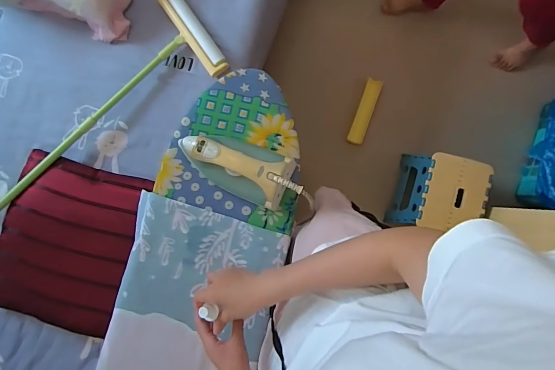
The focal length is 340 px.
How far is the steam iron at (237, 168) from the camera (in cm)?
64.6
